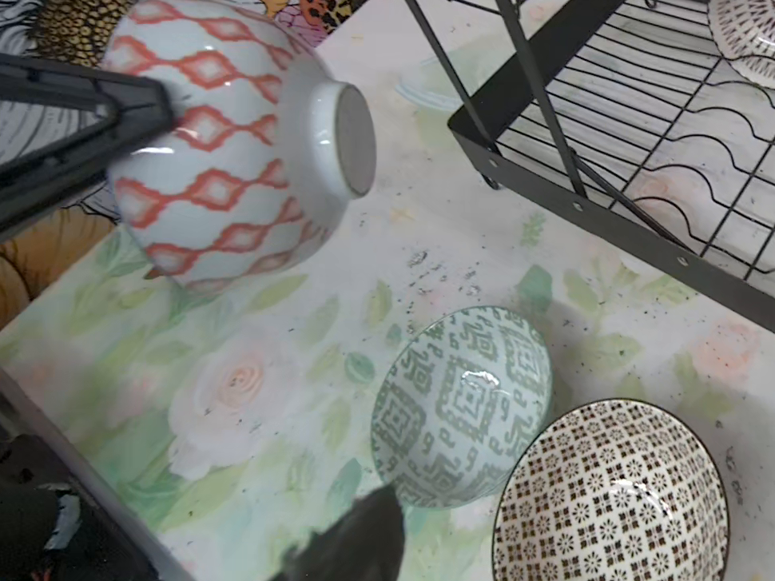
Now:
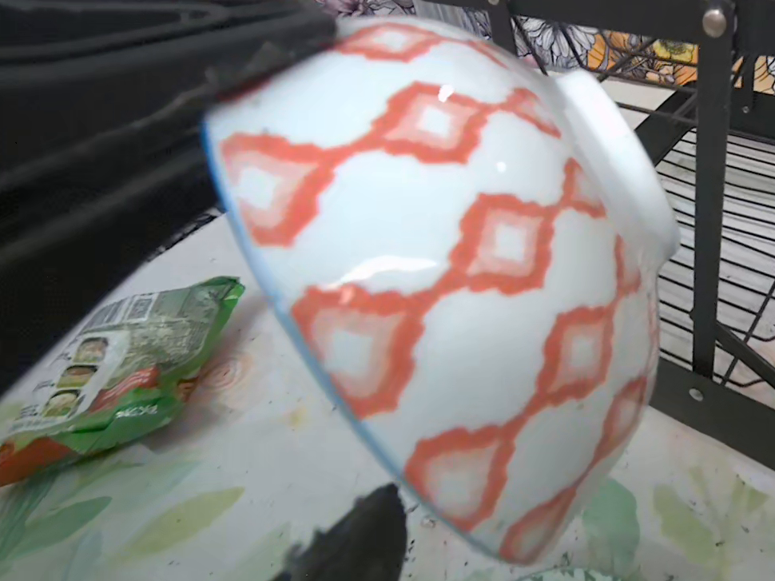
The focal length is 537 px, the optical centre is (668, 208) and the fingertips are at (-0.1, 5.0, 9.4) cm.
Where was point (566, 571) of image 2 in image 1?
[482, 309]
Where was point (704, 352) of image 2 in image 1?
[576, 180]
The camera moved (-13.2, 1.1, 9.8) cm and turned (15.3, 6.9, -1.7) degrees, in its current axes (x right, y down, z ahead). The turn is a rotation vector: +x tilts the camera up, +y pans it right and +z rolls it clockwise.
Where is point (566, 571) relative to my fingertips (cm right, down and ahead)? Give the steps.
In image 1: (482, 309)
Lens distortion: small
With the camera's turn undone = (482, 309) rotated by (-15.3, -6.9, 1.7) degrees = (378, 472)
Shift in x = 378 - 566 = -188 px
Pixels from centre = 378 - 668 = -290 px
Depth = (focal length * move right - pixels from centre * move ahead) / shift = (537 * (-13.2) - (-290) * 9.8) / (-188) = (-7088.4 - (-2842)) / (-188) = -4246.4 / (-188) = 22.6 cm
Right of the camera ≈ -4.3 cm
Down from the camera ≈ 14.2 cm
Offset = (right, down, depth) - fingertips = (-4.3, 14.2, 22.6) - (-0.1, 5.0, 9.4) = (-4.2, 9.2, 13.2) cm
If I closed now, would that point be between the fingertips? no
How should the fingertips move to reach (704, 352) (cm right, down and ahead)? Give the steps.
In image 1: (576, 180)
Lens distortion: small
With the camera's turn undone = (576, 180) rotated by (-15.3, -6.9, 1.7) degrees = (503, 323)
Shift in x = 503 - 704 = -201 px
Pixels from centre = 503 - 668 = -165 px
Depth = (focal length * move right - pixels from centre * move ahead) / shift = (537 * (-13.2) - (-165) * 9.8) / (-201) = (-7088.4 - (-1617)) / (-201) = -5471.4 / (-201) = 27.2 cm
Right of the camera ≈ 1.8 cm
Down from the camera ≈ 6.8 cm
Offset = (right, down, depth) - fingertips = (1.8, 6.8, 27.2) - (-0.1, 5.0, 9.4) = (1.9, 1.8, 17.8) cm
If I closed now, would that point be between the fingertips? no
